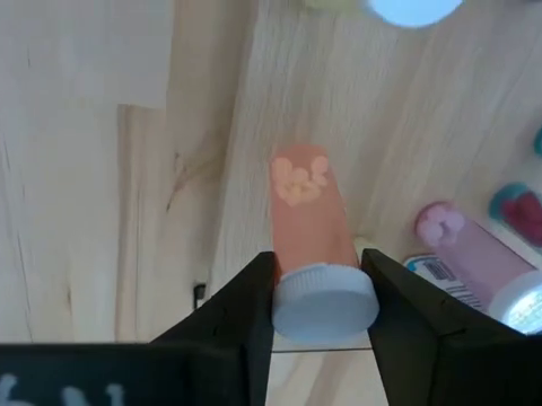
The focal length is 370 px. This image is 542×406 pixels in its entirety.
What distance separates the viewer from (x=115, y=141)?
175mm

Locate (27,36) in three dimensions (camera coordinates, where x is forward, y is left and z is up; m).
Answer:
(0.147, 0.097, 0.066)

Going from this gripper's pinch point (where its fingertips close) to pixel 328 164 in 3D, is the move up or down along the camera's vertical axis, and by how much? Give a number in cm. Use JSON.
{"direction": "up", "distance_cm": 3.3}

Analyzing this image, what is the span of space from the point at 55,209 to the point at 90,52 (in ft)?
0.26

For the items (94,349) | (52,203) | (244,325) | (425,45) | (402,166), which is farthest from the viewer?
(52,203)

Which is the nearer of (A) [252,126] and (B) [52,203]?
(A) [252,126]

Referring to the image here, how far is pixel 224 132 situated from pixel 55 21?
81 mm

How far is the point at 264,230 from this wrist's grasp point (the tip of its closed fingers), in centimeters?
5.6

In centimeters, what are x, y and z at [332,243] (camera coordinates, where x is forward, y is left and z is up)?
(9.8, -1.7, -1.1)

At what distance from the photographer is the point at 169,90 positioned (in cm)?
16.8

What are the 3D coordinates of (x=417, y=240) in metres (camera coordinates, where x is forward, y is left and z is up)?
(0.180, -0.073, -0.019)

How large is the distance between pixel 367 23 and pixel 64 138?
139 millimetres

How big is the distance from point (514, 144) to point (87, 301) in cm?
24.2

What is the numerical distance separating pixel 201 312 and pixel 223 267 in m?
0.10

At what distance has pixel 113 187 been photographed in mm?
186

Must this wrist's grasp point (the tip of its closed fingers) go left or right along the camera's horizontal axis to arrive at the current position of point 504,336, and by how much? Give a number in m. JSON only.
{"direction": "right", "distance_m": 0.025}

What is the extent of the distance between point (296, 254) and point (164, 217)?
4.82 inches

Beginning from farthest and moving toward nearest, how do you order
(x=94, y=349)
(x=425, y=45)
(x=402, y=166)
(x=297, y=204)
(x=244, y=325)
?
(x=402, y=166) > (x=425, y=45) > (x=297, y=204) > (x=244, y=325) > (x=94, y=349)

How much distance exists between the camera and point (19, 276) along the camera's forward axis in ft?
0.66

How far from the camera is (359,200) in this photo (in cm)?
16.4

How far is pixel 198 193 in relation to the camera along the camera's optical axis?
0.20 meters

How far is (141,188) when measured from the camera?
0.621 feet

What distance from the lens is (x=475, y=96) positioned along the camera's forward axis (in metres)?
0.15

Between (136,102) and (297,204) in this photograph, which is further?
(136,102)

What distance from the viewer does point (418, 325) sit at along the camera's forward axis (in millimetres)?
67

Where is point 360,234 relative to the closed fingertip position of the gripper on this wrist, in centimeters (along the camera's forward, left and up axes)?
(6.5, -2.9, 0.5)

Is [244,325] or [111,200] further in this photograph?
[111,200]
